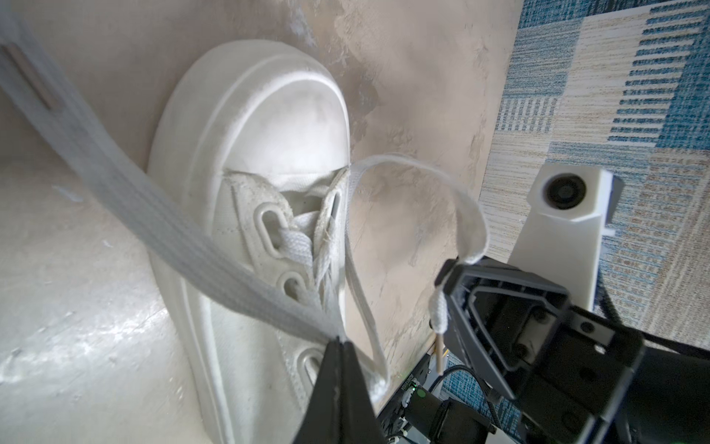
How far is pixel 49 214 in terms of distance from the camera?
0.306ft

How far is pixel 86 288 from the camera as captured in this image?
106 millimetres

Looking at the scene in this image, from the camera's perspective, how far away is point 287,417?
0.110 meters

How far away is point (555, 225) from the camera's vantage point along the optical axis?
164mm

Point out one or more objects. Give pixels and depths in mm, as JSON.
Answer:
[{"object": "sneaker", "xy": [269, 127], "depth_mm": 98}]

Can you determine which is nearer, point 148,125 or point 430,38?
point 148,125

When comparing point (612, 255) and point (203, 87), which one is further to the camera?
point (612, 255)

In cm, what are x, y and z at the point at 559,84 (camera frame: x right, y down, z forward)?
(44.9, -24.6, 50.5)

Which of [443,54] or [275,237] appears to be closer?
[275,237]

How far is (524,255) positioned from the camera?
180 millimetres

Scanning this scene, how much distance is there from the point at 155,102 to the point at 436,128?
0.986 ft

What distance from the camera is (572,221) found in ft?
0.510

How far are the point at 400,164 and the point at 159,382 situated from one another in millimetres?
255

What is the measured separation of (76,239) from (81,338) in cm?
4.3

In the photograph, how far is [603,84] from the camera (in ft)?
1.524

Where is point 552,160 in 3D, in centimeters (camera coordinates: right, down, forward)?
(45.3, -10.7, 52.8)

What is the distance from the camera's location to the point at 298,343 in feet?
0.342

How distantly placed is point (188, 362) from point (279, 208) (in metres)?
0.112
